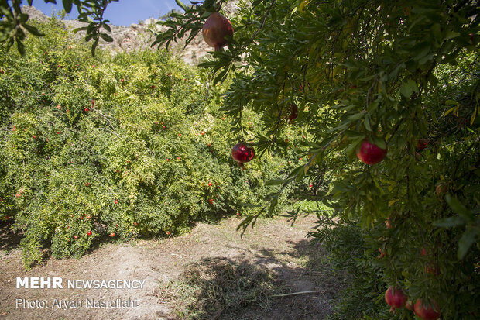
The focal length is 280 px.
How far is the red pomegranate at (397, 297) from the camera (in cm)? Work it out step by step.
Opposite edges: (394, 286), (394, 309)
Physical size ≈ 8.2 cm
Size in pixels = 309 - 286 = 23 px
Distance = focal length * physical size / size in pixels = 280 * 8.2 / 23 = 99.8 cm
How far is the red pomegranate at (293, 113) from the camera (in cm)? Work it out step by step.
Opposite edges: (295, 104), (291, 122)
Physical size ≈ 10.9 cm
Size in pixels = sqrt((295 - 291)^2 + (122 - 104)^2) = 18 px
Distance = focal length * physical size / size in pixels = 280 * 10.9 / 18 = 169.6 cm
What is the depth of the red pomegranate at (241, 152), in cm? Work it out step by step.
Opposite edges: (231, 152), (254, 152)
Physical size ≈ 11.9 cm
Size in pixels = 254 - 231 = 23 px
Distance = focal length * physical size / size in pixels = 280 * 11.9 / 23 = 144.9 cm
